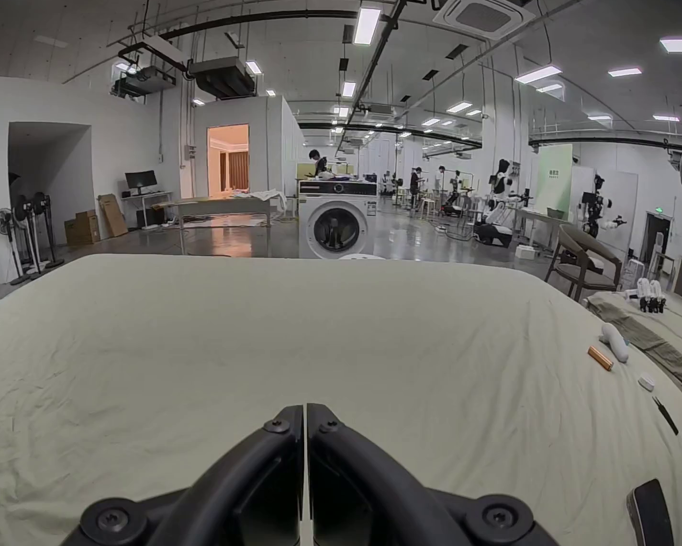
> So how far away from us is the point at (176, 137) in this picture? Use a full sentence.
The distance between the lens and the point at (176, 137) is 520.8 centimetres.
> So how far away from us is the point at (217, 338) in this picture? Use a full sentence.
The distance between the lens and the point at (217, 338) is 44.7 centimetres.
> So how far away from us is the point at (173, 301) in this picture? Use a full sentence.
The distance between the lens and the point at (173, 301) is 56.8 centimetres.
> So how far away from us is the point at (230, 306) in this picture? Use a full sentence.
The distance between the lens and the point at (230, 306) is 56.9 centimetres.
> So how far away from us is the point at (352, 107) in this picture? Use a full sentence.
The distance between the lens and the point at (352, 107) is 704.2 centimetres.
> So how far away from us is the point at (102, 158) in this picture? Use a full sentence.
The distance between the lens and the point at (102, 158) is 364.1 centimetres.
